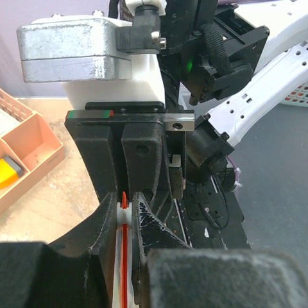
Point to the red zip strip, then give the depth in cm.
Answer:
(124, 257), 12.8 cm

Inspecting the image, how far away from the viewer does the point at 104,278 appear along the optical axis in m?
0.078

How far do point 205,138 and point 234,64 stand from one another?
194mm

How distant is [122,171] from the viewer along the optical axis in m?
0.159

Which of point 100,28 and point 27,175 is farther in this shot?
point 27,175

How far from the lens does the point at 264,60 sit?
0.271 meters

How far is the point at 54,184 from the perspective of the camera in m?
0.470

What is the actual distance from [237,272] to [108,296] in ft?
0.248

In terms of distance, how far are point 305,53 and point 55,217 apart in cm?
47.3

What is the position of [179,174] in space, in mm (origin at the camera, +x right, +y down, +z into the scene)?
(19, 16, 187)

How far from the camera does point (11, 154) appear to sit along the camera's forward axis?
420 millimetres

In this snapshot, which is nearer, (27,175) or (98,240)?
(98,240)

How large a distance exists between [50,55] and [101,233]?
73 mm

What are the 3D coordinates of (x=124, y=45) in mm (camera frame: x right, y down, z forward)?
(-12, -44, 101)

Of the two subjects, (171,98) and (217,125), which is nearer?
(171,98)

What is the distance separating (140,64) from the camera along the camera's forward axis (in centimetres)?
12.8

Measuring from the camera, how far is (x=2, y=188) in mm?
413

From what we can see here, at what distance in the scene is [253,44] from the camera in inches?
9.21
